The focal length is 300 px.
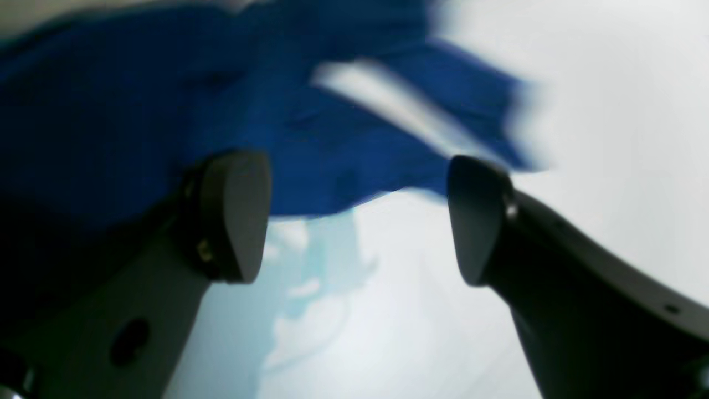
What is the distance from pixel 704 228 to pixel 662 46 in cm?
16.7

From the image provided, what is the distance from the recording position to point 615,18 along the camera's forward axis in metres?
0.239

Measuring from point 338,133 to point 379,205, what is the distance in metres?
0.060

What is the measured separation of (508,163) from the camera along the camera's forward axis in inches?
9.28

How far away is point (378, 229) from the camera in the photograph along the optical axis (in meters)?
0.227

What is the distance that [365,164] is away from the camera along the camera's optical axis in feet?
0.717

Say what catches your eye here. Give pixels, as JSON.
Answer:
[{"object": "t-shirt", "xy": [139, 111]}]

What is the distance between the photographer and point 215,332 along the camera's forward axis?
221mm

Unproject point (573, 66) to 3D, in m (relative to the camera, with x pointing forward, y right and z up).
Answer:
(0.237, 0.171, 0.105)

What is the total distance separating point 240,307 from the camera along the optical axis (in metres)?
0.221

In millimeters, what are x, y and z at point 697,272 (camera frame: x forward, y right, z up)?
(275, 316, -67)

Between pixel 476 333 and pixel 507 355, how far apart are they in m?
0.037

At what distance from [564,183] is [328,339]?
225mm

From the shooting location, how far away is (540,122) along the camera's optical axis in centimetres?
23.6

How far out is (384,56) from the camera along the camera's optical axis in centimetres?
21.2

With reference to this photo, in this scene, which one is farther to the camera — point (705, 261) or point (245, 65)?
point (705, 261)
